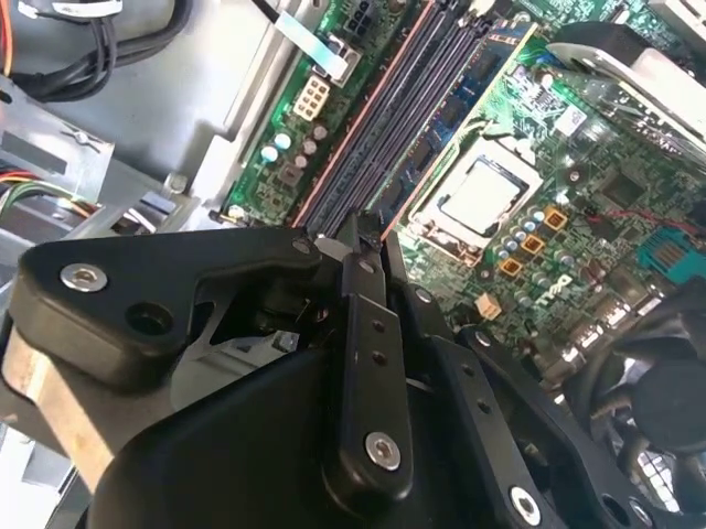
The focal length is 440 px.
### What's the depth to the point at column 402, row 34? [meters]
~0.185 m

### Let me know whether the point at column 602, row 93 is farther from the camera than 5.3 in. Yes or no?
Yes

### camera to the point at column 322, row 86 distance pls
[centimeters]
~20.5 cm

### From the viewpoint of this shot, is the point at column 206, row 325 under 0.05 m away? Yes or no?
No

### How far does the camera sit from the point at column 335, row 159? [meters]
~0.213 m

